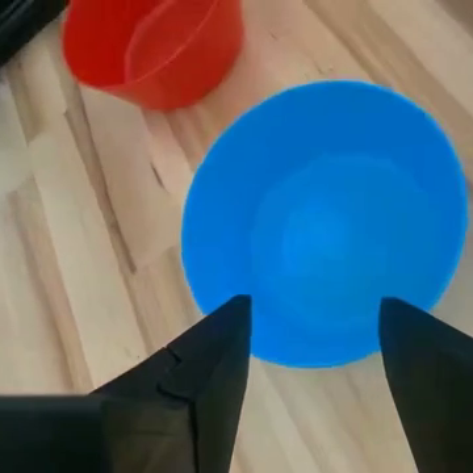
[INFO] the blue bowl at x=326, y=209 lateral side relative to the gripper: Right.
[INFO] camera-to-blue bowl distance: 20.7 centimetres.
